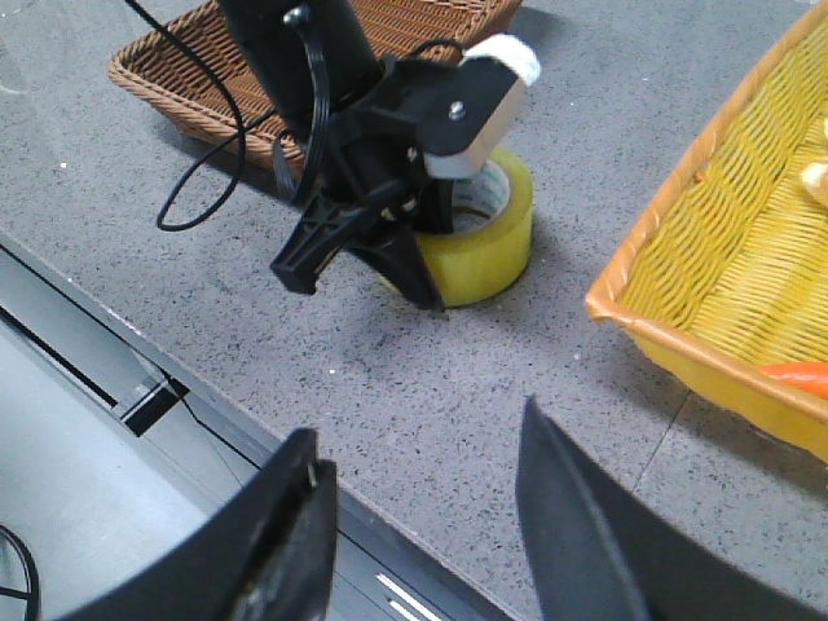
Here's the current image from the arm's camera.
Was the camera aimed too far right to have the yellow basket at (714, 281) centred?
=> no
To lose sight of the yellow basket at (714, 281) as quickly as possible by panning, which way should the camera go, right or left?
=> left
